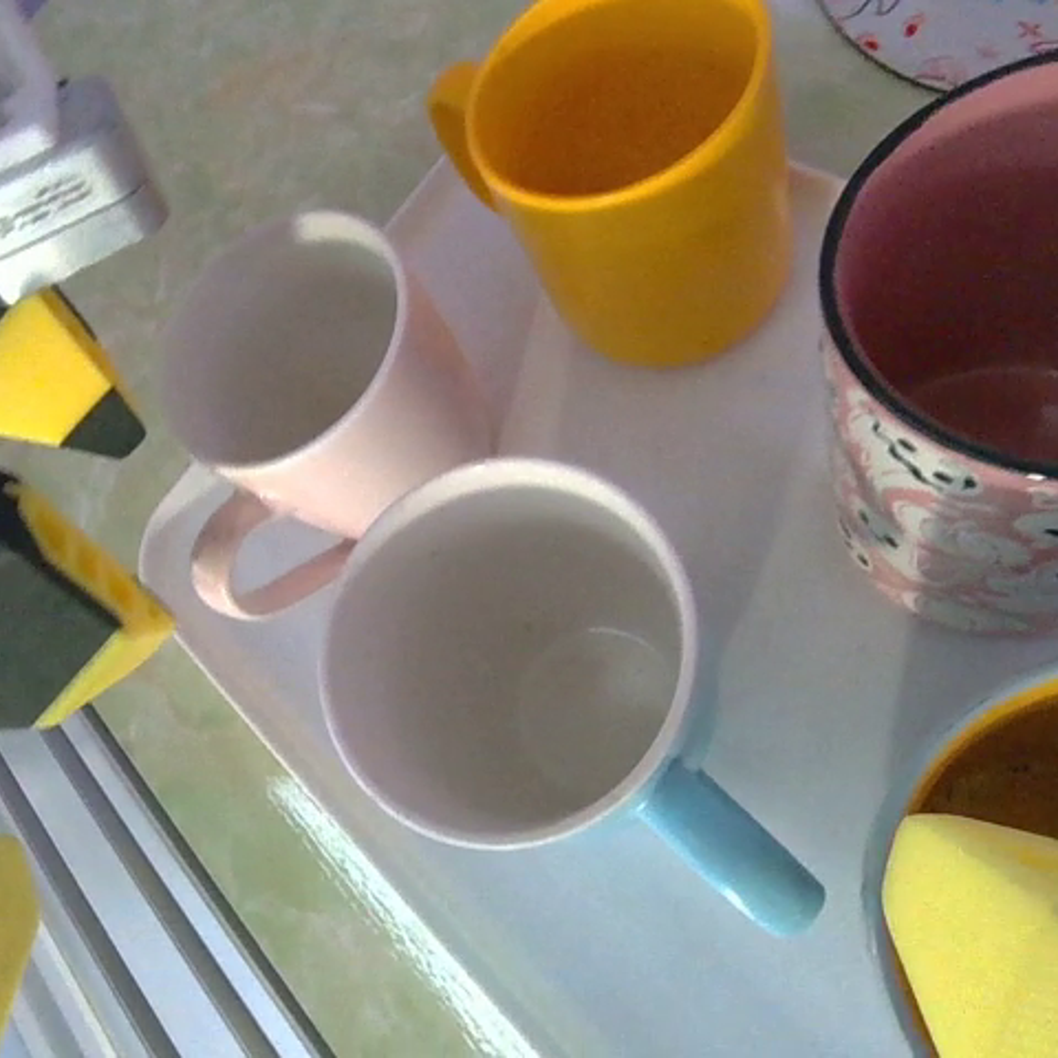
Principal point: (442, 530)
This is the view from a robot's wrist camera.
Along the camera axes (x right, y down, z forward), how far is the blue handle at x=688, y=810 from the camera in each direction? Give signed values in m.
(0.046, 0.053, 0.161)
